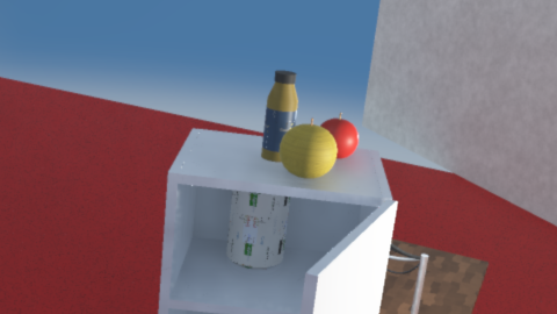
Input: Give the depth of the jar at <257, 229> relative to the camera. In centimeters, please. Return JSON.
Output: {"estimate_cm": 118.8}
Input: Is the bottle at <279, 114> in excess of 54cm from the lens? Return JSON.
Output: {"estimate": true}
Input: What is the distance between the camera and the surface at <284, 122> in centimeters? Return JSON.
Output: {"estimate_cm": 112.1}
